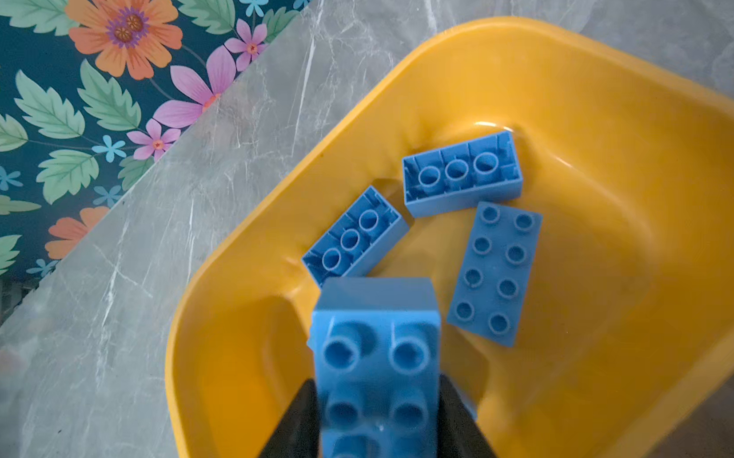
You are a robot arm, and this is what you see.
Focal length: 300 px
> Along the viewing direction, how far away is the bricks at 495,272 (millimeters)? Digits only. It may not be in the frame, in which case answer not visible.
149
> Locate a blue brick with one point. It may not be in the frame, in which case answer not visible.
378,328
